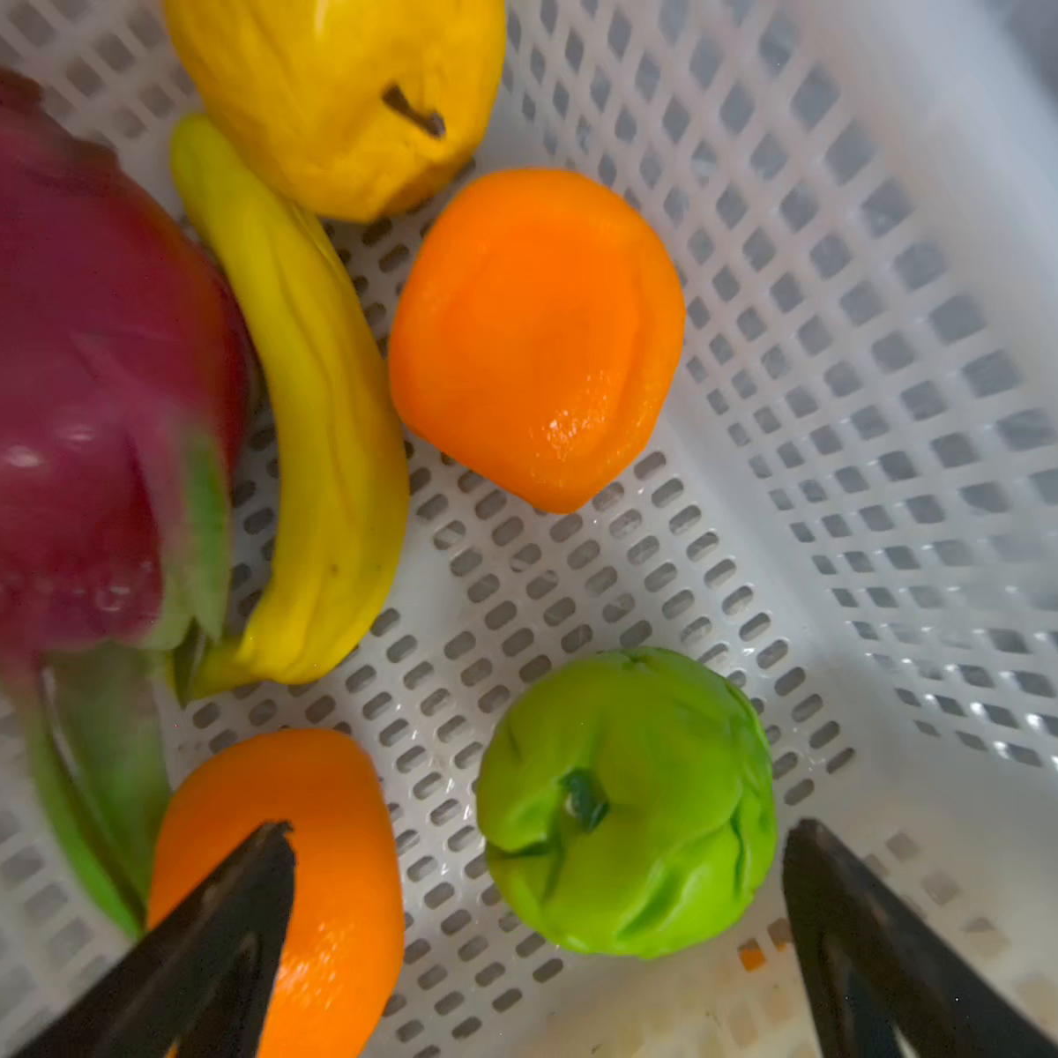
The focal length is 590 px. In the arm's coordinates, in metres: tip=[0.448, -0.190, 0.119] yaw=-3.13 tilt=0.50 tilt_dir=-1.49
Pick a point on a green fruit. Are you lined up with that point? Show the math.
Green fruit: at (625, 800)
Where the gripper would land: (542, 755)
Error right in the image ≈ 0.018 m
Error up in the image ≈ -0.006 m
Image right, in the arm's axes = (cos(yaw), sin(yaw)) = (cos(-3.13), sin(-3.13)) = (-1.000, -0.012)
Image up, in the arm's axes = (-sin(yaw), cos(yaw)) = (0.012, -1.000)
Move = error right × image right + error up × image up = 0.018 × (-1.000, -0.012) + (-0.006) × (0.012, -1.000) = (-0.018, 0.006) m
New position = tip + move = (0.448, -0.190) + (-0.018, 0.006) = (0.430, -0.184) m
Distance to move = √((-0.018)² + 0.006²) = 0.019 m
Lined up (within 0.02 m)? 0.019 < 0.02, so yes
